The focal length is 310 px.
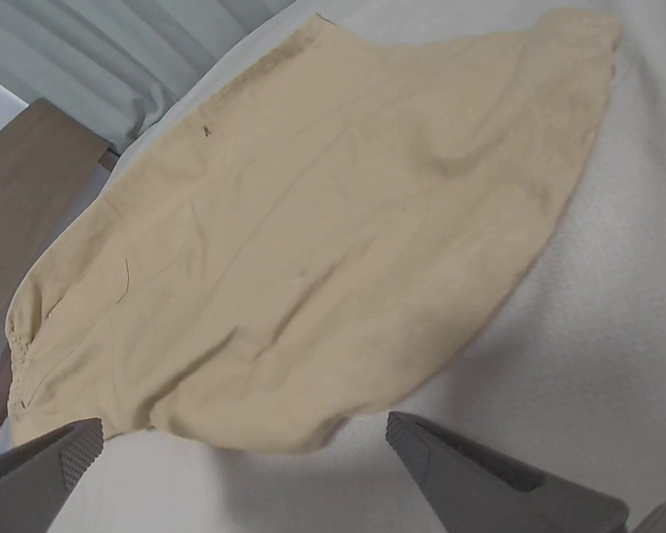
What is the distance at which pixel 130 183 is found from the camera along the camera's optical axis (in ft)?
0.741

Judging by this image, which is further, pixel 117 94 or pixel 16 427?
pixel 117 94

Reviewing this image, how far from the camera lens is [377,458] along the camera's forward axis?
85 millimetres

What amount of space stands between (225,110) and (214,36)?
3.037ft

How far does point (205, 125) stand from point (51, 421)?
0.267 meters

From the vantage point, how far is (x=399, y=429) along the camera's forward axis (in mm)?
83

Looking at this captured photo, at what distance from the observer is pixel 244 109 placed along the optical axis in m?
0.224

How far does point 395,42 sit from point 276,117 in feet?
0.372

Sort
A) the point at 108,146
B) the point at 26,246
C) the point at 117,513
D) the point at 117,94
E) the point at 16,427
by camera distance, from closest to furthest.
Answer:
the point at 117,513
the point at 16,427
the point at 26,246
the point at 117,94
the point at 108,146

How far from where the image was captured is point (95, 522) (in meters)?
0.117

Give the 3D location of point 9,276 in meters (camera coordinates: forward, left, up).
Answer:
(0.584, 0.945, -0.031)

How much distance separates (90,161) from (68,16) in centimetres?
58.3

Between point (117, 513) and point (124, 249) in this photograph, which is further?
point (124, 249)

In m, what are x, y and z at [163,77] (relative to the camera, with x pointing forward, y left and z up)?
(0.902, 0.583, 0.714)

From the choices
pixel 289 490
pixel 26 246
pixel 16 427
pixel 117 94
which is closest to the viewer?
pixel 289 490

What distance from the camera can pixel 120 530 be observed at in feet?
0.350

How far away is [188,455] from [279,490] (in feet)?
0.183

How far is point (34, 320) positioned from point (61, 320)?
0.182ft

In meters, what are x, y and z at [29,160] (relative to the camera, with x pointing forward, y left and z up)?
(0.715, 1.055, 0.402)

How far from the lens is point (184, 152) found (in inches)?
8.90

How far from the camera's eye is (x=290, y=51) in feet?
0.712

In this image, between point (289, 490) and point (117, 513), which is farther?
point (117, 513)

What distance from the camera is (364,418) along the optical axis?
9.4 cm
